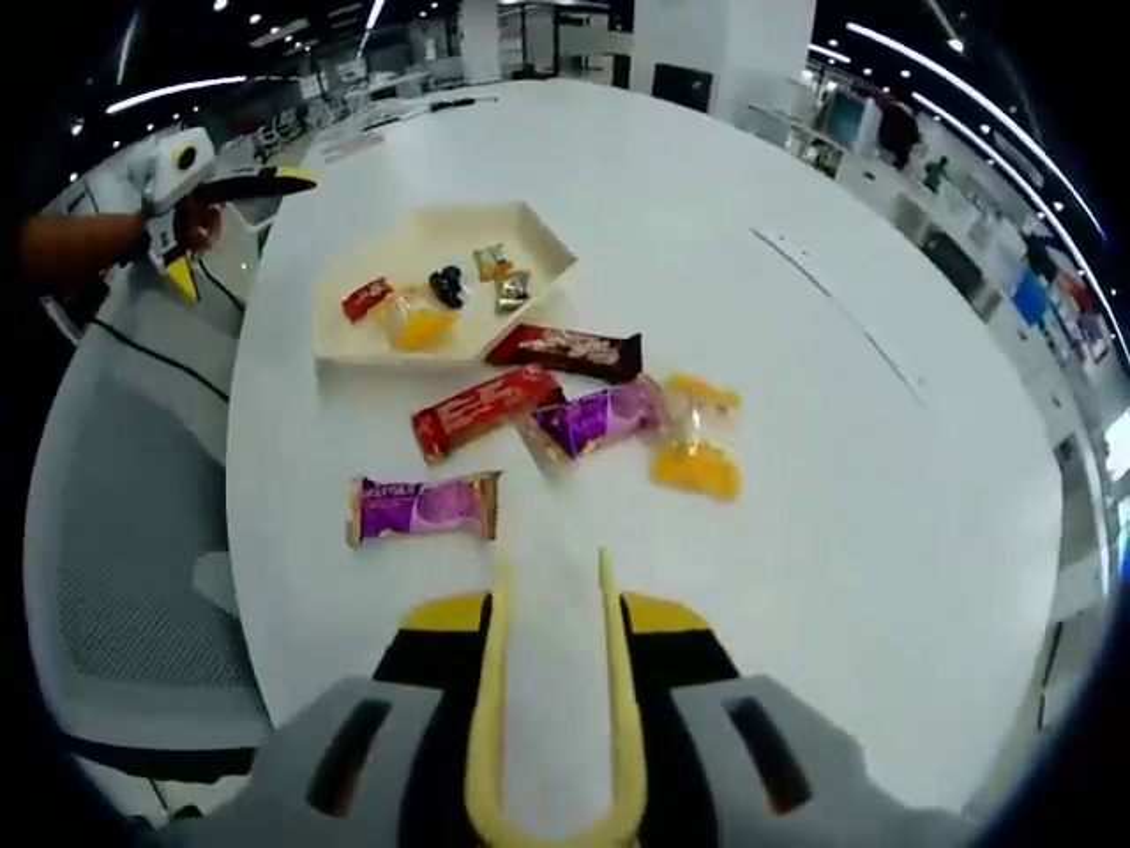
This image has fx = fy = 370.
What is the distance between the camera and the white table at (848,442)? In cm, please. Approximately 21.1 cm.
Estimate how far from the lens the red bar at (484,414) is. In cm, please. Approximately 20.6 cm.
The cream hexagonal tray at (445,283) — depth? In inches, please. Approximately 10.2 in.
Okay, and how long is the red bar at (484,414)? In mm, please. Approximately 89 mm.
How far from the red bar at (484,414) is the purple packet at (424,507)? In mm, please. Approximately 63 mm.
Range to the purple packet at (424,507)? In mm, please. Approximately 173 mm.
